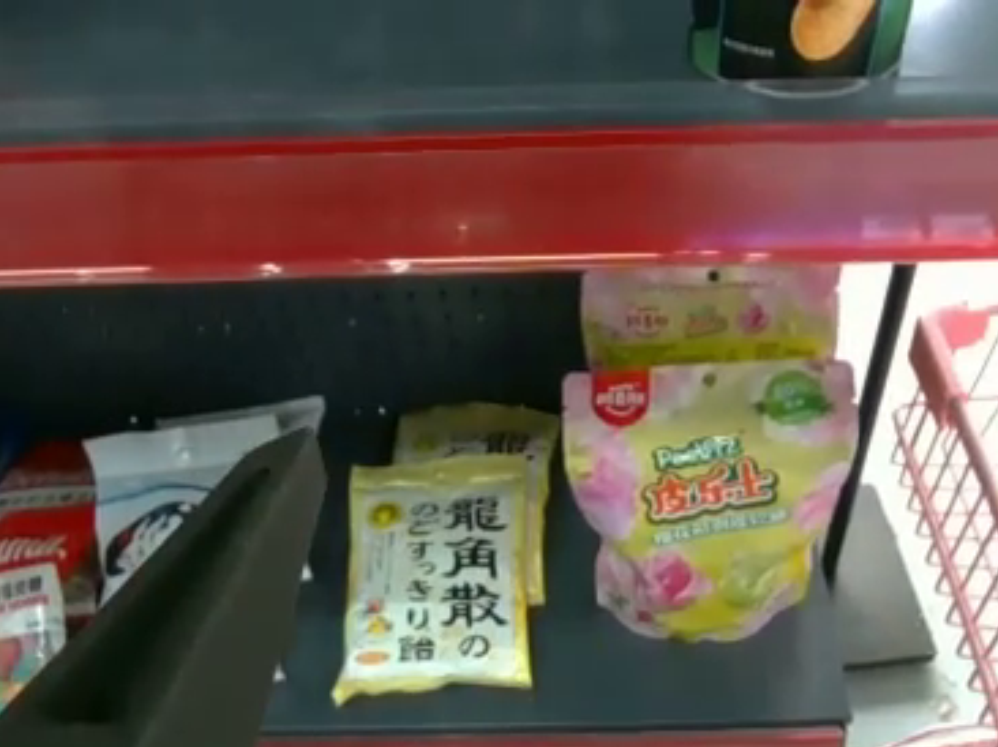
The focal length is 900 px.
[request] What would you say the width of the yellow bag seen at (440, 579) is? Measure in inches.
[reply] 4.8 inches
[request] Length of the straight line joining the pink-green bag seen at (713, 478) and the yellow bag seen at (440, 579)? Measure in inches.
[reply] 8.4 inches
